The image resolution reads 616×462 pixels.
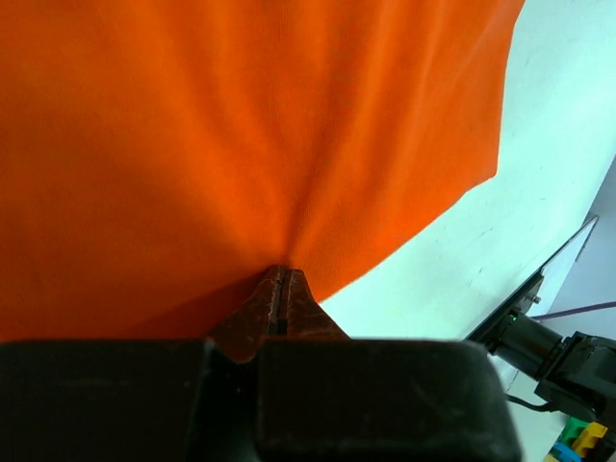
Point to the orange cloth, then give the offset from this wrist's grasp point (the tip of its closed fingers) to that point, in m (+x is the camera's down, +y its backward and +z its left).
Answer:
(241,135), offset (-0.046, 0.037, 0.012)

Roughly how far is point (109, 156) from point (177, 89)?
0.077 ft

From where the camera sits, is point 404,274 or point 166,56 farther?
point 404,274

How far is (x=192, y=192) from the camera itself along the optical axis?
0.351 ft

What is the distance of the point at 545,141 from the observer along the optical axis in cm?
29.9

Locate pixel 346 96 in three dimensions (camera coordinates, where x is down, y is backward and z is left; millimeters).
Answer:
(-47, -130, -16)

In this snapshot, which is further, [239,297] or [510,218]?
[510,218]

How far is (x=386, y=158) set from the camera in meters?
0.157

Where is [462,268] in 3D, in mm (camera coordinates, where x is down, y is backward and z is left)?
(27, -303, -130)

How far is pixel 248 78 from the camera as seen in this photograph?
4.20 inches

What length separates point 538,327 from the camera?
0.449 metres

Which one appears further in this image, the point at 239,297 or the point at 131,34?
the point at 239,297

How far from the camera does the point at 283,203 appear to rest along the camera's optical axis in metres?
0.135

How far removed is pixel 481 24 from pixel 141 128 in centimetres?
14.8

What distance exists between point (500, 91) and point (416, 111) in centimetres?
7.6

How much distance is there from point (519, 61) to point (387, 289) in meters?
0.150

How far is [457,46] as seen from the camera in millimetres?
158

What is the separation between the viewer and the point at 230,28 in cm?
9.6
